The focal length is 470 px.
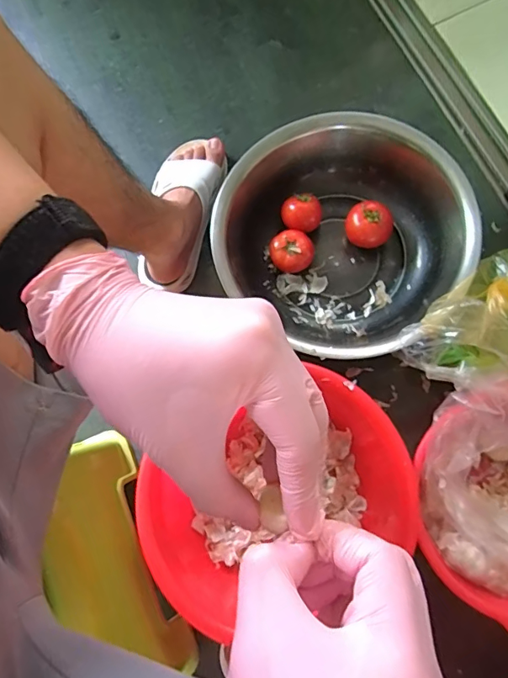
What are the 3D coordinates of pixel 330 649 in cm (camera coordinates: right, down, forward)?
(2.7, 11.0, 16.8)

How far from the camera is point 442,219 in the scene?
0.727 m

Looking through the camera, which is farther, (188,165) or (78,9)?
(78,9)

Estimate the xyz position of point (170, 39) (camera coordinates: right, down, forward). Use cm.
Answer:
(-16.1, -57.5, 90.7)

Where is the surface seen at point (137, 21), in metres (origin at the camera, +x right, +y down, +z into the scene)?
(-0.226, -0.617, 0.918)

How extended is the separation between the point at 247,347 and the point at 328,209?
0.685 metres

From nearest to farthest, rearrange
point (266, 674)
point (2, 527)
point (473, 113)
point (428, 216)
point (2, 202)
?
point (266, 674), point (2, 202), point (2, 527), point (428, 216), point (473, 113)

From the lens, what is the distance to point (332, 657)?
167 mm

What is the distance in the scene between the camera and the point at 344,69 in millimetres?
872

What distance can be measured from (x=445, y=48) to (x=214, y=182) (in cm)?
55.7

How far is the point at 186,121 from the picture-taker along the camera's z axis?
33.99 inches

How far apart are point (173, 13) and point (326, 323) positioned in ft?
2.250

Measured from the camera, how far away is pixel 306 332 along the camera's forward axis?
0.741 metres

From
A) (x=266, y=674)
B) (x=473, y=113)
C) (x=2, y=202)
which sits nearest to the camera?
(x=266, y=674)

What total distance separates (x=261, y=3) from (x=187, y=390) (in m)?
0.988

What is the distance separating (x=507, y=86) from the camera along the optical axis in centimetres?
88.5

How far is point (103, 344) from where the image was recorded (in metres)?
0.196

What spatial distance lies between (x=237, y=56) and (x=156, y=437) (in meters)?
0.888

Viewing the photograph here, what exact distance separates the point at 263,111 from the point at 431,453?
25.79 inches

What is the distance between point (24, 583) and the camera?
1.257 ft

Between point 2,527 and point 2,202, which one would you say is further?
point 2,527

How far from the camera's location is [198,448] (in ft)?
0.644

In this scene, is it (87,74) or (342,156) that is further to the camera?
(87,74)
